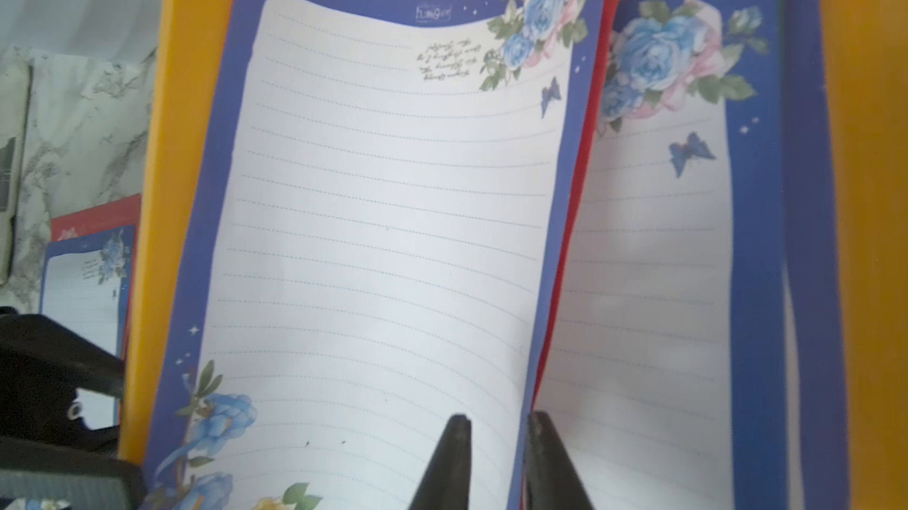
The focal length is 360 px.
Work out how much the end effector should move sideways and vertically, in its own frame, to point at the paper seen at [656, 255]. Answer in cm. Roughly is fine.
Right by 5 cm and up by 3 cm.
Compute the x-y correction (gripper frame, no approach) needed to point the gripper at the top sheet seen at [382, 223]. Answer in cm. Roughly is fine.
Left by 4 cm and up by 3 cm.
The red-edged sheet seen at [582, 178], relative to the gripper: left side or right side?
Right.
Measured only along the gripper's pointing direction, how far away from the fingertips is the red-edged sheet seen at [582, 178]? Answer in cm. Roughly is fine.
Around 5 cm.
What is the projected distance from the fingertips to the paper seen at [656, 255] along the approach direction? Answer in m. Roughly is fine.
Around 0.03 m.
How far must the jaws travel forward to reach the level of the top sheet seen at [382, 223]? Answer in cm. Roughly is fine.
Around 7 cm.
